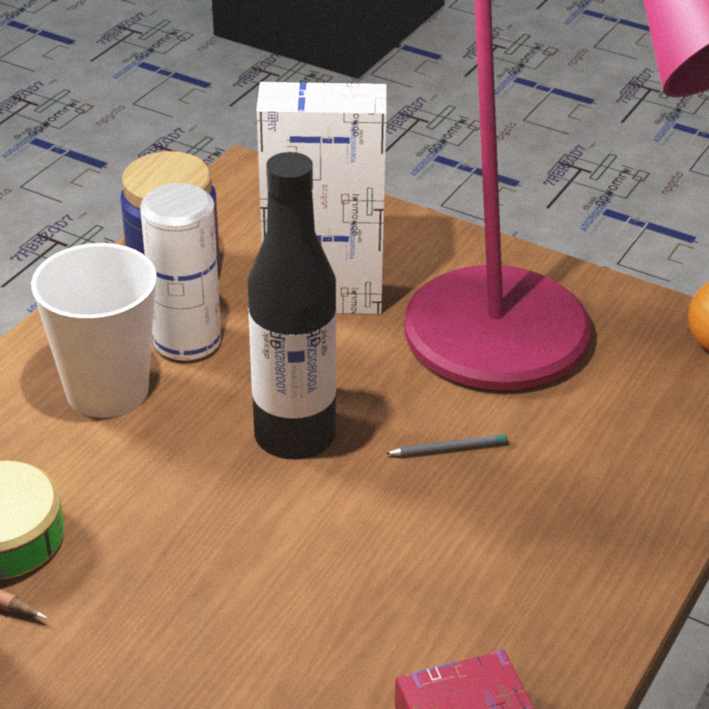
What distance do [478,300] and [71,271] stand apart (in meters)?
0.319

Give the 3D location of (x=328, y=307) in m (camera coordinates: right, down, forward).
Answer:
(-0.017, -0.032, 1.054)

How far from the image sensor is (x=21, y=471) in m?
1.063

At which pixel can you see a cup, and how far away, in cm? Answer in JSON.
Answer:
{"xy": [99, 342], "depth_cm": 110.0}

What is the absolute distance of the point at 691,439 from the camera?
114.6 centimetres

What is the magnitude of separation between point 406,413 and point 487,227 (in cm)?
15.5

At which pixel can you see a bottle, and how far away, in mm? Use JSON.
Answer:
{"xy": [292, 320], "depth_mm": 1044}

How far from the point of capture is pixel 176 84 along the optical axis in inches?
115.58

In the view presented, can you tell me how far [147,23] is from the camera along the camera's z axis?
3.121m

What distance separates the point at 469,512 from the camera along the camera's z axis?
108.6 centimetres

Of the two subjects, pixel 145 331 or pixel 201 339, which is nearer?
pixel 145 331

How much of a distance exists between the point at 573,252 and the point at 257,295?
155.4 centimetres

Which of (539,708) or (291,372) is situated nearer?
(539,708)

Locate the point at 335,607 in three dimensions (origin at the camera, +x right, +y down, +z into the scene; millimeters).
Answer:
(-12, 165, 1018)

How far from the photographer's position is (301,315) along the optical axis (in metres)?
1.042

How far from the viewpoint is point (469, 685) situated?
935mm

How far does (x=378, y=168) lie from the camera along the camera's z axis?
1.167 metres

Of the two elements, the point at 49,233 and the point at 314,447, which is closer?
the point at 314,447

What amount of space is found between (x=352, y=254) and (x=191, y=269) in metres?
0.137
